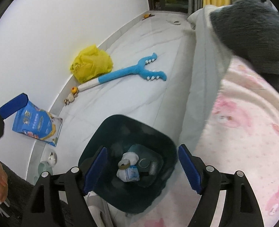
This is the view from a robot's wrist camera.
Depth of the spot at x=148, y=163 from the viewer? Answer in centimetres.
approx. 48.8 centimetres
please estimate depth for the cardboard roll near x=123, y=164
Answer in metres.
approx. 0.458 metres
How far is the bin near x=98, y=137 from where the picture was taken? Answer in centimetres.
approx. 31.0 centimetres
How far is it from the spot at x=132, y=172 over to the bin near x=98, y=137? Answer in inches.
approx. 9.3 inches
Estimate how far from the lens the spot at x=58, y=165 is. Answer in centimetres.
approx. 55.8 centimetres
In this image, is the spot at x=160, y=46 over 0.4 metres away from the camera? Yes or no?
yes
